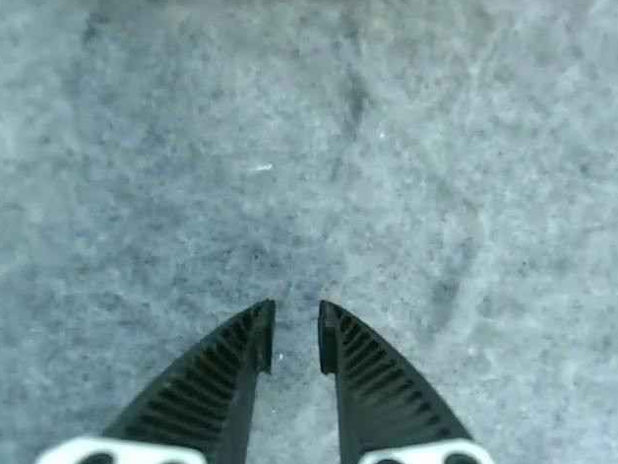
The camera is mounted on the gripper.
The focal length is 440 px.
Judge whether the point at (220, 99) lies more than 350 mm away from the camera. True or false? False
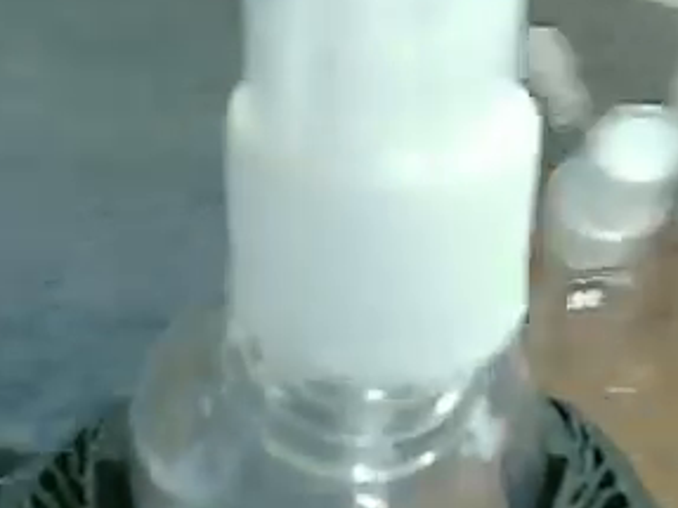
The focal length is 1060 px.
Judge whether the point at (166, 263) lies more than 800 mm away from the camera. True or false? False
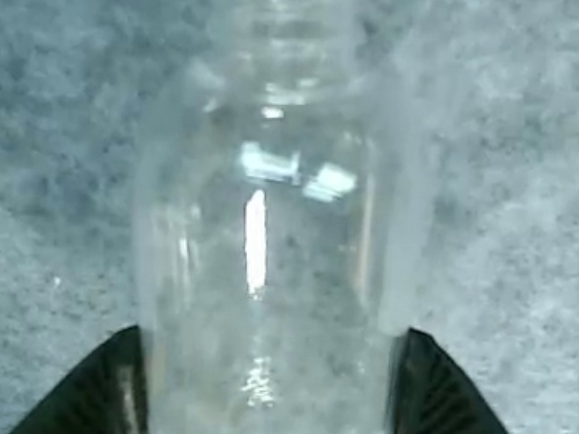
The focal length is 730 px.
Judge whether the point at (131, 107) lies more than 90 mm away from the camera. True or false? True
